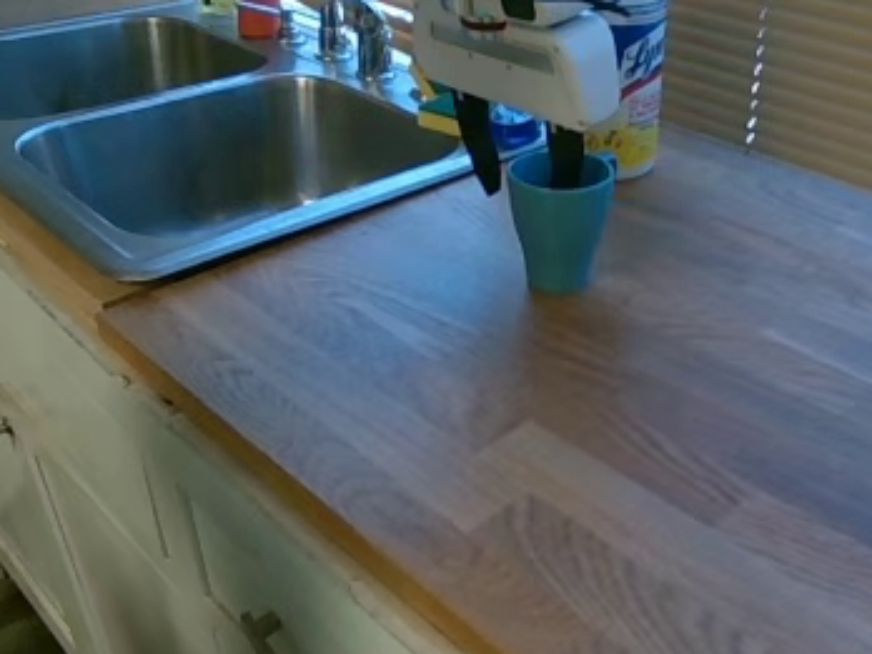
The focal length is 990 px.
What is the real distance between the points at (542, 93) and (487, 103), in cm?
10.3
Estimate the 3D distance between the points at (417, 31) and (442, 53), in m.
0.03
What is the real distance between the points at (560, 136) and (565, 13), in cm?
10.3
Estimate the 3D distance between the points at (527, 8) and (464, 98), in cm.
15.5
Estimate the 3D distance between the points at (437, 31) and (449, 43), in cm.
1.8
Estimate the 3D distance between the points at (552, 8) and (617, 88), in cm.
7.9
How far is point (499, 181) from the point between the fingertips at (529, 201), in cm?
4.0
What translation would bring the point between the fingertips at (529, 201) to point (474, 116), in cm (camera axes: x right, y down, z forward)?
-4.4, -6.6, -1.9
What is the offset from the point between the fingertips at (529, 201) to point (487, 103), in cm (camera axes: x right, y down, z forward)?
-3.4, -7.7, -1.7
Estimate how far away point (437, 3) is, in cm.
75.3
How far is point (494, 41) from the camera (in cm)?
72.6
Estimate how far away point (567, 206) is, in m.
0.78
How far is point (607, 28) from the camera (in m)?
0.68
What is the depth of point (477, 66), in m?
0.75
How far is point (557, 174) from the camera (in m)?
0.75
